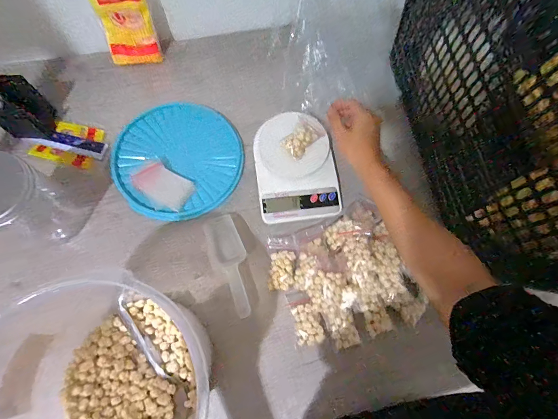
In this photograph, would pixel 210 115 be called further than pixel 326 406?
Yes

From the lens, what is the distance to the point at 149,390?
401mm

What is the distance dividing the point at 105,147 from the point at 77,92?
0.457ft

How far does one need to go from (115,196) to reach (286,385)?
38.6 centimetres

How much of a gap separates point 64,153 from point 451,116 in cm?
58.2

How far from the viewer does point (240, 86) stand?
0.60m

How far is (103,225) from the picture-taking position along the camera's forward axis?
0.47 m

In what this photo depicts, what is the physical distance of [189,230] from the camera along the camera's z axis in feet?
1.56

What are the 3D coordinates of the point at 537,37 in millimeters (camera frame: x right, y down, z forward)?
(224, -150, 263)

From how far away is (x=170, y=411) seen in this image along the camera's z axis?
386 millimetres

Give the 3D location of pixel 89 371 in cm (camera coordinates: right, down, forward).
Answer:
(-24.3, 20.8, 38.9)

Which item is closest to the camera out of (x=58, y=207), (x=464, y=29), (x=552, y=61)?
(x=552, y=61)

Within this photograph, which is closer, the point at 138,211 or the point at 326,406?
the point at 326,406

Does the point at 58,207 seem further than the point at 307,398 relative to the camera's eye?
Yes

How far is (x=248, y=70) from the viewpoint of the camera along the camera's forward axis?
58.4 centimetres

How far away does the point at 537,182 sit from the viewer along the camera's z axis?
0.951ft

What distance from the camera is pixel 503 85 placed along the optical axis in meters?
0.31

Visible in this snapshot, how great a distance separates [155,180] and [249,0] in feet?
1.14

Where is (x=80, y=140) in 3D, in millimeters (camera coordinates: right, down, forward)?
(-333, -116, 508)

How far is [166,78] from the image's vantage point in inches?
23.22

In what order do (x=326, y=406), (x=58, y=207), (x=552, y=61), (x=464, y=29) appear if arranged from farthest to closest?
(x=58, y=207) > (x=326, y=406) > (x=464, y=29) > (x=552, y=61)

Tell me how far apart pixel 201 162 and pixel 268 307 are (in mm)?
256

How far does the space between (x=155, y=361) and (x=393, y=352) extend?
330 millimetres
